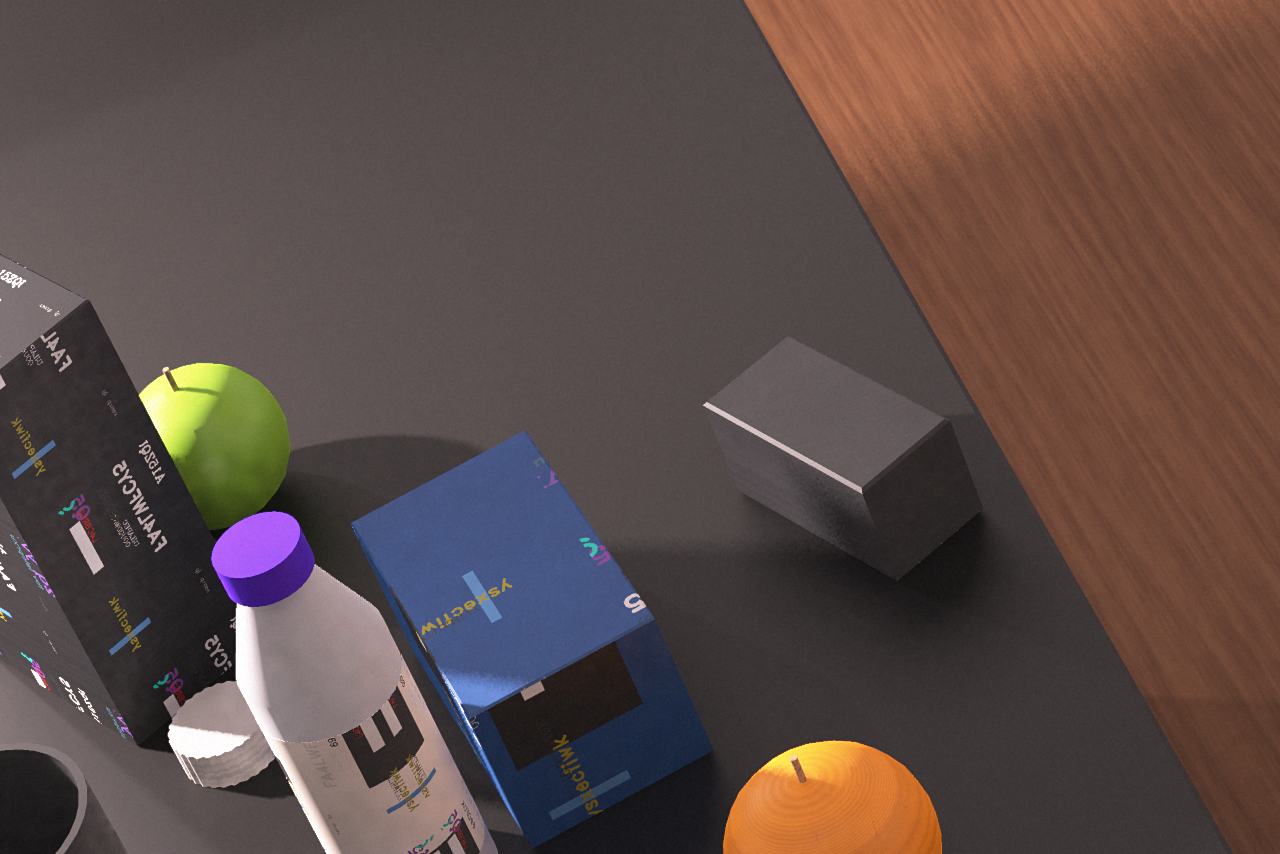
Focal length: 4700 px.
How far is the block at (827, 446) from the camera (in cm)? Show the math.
True size: about 10.0 cm
Endpoints: (724, 387), (964, 524)
Apparent size = sqrt((964 - 724)^2 + (524 - 387)^2) = 276 px
Depth = focal length * true size / apparent size = 4700 * 10.0 / 276 = 170.3 cm
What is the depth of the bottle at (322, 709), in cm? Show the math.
True size: about 5.1 cm
Endpoints: (266, 738), (407, 667)
Apparent size = sqrt((407 - 266)^2 + (738 - 667)^2) = 158 px
Depth = focal length * true size / apparent size = 4700 * 5.1 / 158 = 151.7 cm
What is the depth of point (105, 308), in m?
1.900
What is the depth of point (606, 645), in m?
1.545
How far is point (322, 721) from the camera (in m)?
1.502
